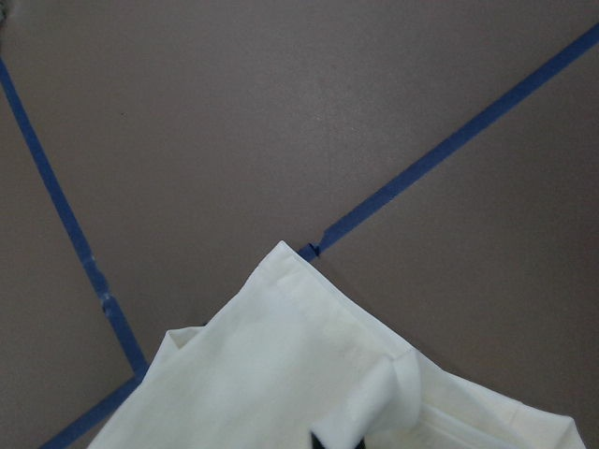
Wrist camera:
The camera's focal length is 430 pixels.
[request] Checking: how far is pixel 367,258 from my camera right now, in centimeters? Digits only.
[reply] 25.2
[request] Checking: how far is pixel 387,20 from my camera right now, in centimeters? Digits only.
[reply] 31.1
[request] Checking: how far is pixel 236,419 from my camera right now, in centimeters? Digits only.
[reply] 22.7
